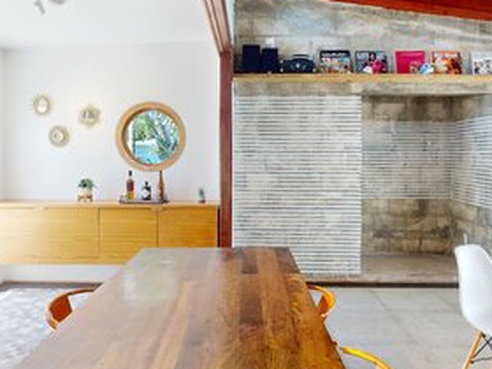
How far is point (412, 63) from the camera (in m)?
5.18
